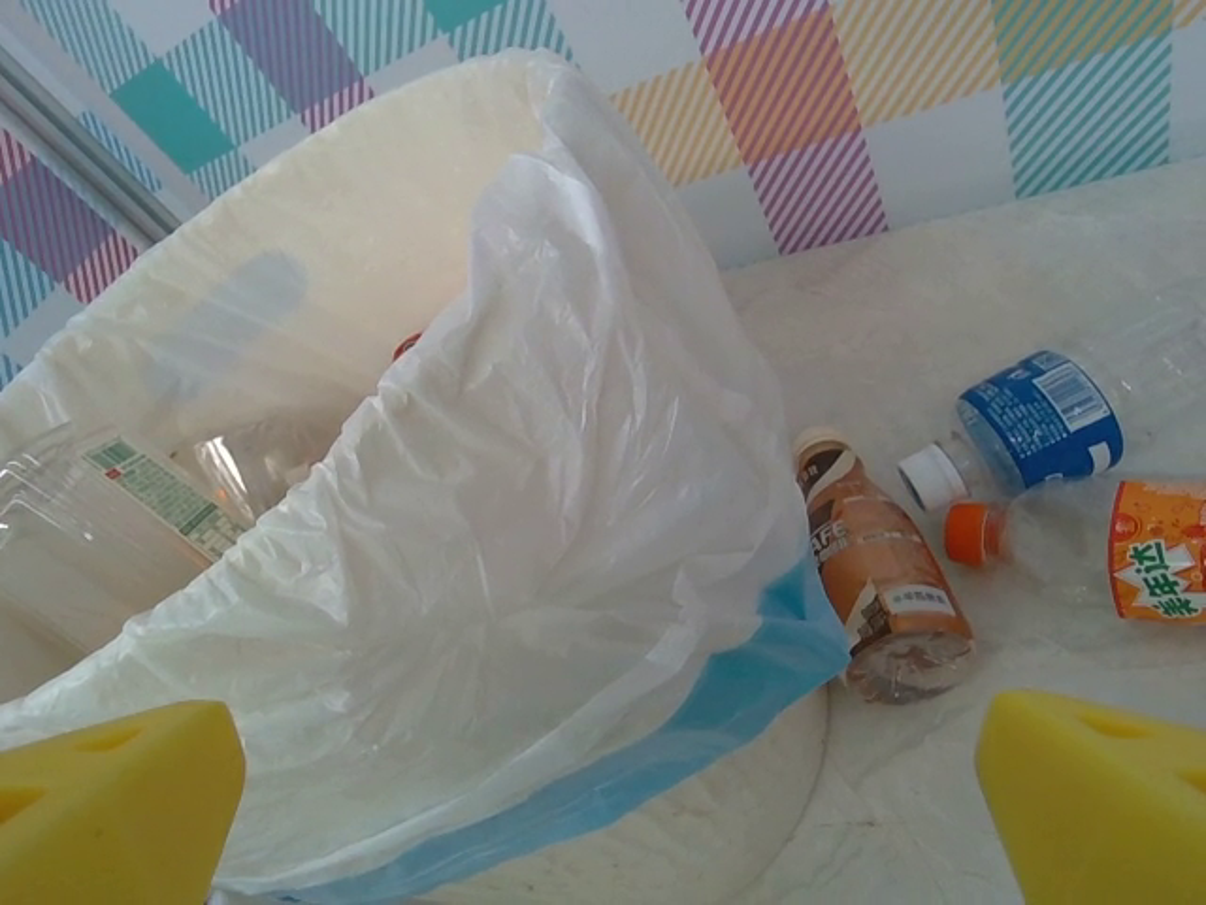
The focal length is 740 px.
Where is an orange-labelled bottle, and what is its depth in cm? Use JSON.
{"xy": [1154, 547], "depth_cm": 28.7}
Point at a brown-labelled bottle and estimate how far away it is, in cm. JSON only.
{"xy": [882, 585], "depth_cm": 31.8}
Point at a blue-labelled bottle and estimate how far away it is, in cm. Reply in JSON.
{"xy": [1037, 419], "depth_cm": 33.8}
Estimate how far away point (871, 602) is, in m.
0.32
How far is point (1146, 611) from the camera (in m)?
0.29
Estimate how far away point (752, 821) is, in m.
0.30
